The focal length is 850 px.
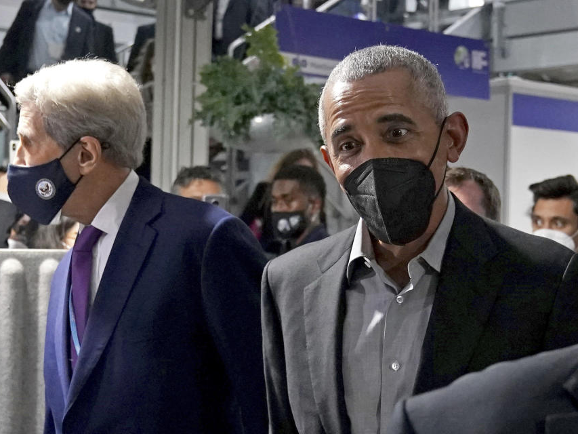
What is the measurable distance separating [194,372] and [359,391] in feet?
2.26

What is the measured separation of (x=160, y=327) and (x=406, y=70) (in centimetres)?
91

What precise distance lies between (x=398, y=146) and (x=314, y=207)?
126 inches

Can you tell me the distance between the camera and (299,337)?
5.49 feet

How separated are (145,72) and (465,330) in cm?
503

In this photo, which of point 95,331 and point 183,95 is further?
point 183,95

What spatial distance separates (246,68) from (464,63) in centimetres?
270

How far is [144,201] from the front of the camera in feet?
7.45

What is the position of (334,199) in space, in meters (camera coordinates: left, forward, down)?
(-0.33, 6.08, -0.12)

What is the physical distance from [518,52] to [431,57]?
3.49 metres

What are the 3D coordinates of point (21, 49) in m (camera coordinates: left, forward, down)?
(1.84, 5.81, -1.15)

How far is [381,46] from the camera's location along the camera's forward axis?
168 cm

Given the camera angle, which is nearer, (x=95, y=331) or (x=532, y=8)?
(x=95, y=331)

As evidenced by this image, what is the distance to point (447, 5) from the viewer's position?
10.2m

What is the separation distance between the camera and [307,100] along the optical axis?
5.02 meters

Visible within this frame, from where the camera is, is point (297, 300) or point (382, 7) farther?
point (382, 7)

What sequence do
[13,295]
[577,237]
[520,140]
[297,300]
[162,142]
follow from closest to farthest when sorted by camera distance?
[297,300] < [13,295] < [577,237] < [162,142] < [520,140]

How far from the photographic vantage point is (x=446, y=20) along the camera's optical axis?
10148 millimetres

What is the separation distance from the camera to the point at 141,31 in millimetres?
6145

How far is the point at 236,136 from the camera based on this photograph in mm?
5082

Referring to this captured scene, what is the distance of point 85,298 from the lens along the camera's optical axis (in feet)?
7.26

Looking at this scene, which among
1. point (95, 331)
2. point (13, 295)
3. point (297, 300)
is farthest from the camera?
point (13, 295)

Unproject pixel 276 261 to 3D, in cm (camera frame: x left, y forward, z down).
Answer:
(3, 181, 10)
